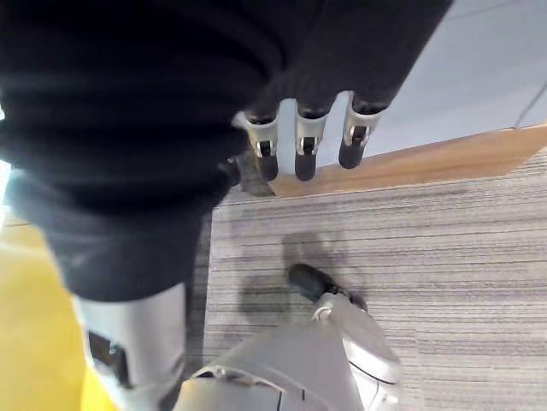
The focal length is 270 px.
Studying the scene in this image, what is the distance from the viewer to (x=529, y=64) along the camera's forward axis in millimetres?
284

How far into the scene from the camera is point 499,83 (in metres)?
0.315

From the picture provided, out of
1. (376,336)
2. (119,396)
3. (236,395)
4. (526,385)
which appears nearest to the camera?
(119,396)

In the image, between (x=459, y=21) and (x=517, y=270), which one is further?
(x=517, y=270)

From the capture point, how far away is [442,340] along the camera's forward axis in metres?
0.501

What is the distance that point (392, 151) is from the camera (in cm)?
47.4

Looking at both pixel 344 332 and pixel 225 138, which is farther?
pixel 344 332

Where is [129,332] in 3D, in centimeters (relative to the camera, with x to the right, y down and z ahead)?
(-3.1, 2.7, 6.5)

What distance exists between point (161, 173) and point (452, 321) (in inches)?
24.33

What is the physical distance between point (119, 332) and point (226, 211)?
634 mm

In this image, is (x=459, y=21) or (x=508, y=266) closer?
(x=459, y=21)

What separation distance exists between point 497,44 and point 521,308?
46.7 cm

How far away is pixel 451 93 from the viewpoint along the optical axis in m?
0.330

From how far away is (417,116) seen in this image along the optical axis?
37.8 cm

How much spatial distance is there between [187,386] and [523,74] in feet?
1.463

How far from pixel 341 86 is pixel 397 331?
0.544m

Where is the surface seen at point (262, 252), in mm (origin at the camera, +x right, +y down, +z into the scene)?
(5, 76, 640)

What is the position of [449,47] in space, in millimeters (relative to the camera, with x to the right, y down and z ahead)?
(180, -164, 256)

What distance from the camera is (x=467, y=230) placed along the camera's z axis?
0.530 meters

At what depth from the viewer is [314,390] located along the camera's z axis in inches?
6.04

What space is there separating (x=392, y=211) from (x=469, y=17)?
398 millimetres

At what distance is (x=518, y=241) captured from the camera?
0.504 meters

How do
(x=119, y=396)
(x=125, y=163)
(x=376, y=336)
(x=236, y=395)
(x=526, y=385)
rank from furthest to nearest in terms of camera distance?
(x=526, y=385) > (x=376, y=336) > (x=236, y=395) > (x=119, y=396) > (x=125, y=163)
